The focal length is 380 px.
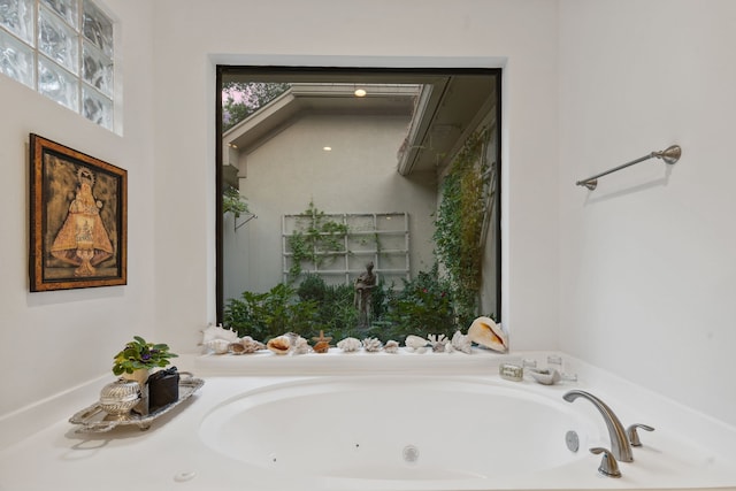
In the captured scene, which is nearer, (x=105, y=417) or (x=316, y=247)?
(x=105, y=417)

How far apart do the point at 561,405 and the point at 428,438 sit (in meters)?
0.59

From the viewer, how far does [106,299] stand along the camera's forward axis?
5.12ft

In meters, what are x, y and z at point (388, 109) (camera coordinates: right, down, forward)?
(0.11, -0.77, 2.19)

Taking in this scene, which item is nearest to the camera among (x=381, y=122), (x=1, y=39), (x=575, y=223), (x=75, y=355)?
(x=1, y=39)

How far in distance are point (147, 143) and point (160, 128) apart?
0.35 ft

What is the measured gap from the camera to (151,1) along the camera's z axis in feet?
6.27

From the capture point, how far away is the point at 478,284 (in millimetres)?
2184

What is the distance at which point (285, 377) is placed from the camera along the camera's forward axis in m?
1.85

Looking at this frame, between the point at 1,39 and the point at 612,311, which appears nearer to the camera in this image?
the point at 1,39

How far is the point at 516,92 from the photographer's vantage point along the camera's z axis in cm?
199

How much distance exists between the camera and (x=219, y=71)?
2.09 m

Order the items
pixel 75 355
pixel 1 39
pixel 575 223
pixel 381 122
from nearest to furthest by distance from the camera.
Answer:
1. pixel 1 39
2. pixel 75 355
3. pixel 575 223
4. pixel 381 122

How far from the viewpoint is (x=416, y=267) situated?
2180 mm

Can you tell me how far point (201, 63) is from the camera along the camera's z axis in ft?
6.36

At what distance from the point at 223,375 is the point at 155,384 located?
51 centimetres

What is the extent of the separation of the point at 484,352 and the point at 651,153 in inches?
46.0

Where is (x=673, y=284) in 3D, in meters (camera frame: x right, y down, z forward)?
(0.99, 0.13, 1.25)

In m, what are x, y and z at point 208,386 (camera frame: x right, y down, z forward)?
(-0.71, 0.63, 1.71)

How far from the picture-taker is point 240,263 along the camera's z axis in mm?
2145

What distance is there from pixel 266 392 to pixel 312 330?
48 cm

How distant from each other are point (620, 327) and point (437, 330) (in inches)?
35.6

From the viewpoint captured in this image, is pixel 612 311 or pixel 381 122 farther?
pixel 381 122
